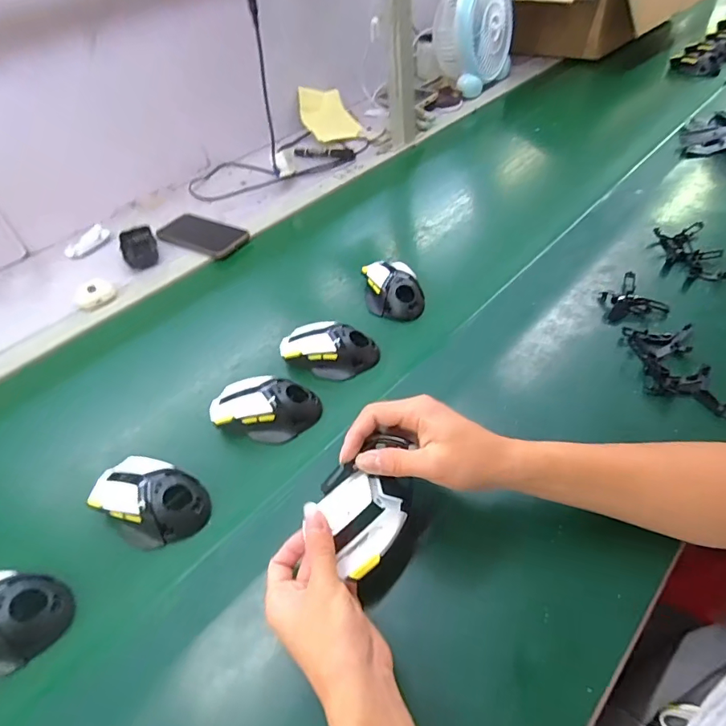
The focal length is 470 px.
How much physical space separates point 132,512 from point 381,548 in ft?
0.763

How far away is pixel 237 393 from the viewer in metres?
0.513

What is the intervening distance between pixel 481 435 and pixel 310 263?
649mm

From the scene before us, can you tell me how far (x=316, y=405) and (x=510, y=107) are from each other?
889 millimetres

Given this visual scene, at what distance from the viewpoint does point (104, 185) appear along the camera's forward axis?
34.95 inches

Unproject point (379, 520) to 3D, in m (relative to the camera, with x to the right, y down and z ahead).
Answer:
(0.013, 0.127, 0.379)

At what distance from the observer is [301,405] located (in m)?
0.504

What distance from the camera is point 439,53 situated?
42.27 inches

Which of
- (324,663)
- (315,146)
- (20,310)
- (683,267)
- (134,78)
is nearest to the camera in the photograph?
(324,663)

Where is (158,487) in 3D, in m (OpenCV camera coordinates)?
(-0.191, 0.116, 0.440)

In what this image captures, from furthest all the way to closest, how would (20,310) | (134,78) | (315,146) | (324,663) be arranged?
(315,146) > (134,78) > (20,310) > (324,663)

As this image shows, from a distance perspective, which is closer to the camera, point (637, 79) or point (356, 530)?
point (356, 530)

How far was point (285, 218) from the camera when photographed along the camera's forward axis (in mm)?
832

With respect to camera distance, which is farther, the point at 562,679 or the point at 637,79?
the point at 637,79

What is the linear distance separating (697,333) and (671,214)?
248mm

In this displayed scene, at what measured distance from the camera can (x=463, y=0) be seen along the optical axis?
1014 mm

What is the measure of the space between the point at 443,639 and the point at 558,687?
3.54 inches

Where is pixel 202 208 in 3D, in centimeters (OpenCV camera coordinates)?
(-29.0, -28.0, 85.1)

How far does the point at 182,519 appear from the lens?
0.433m

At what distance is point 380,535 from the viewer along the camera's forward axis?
375 millimetres

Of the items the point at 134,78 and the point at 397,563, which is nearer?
the point at 397,563

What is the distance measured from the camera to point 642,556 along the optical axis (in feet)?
1.361

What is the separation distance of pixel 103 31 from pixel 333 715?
995mm
